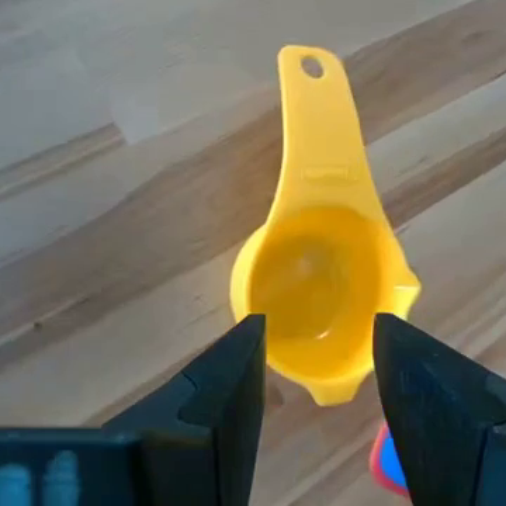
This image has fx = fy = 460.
From the tips of the fingers, how far is it to the yellow measuring cup?
Options: 95 mm | 177 mm
Answer: 95 mm
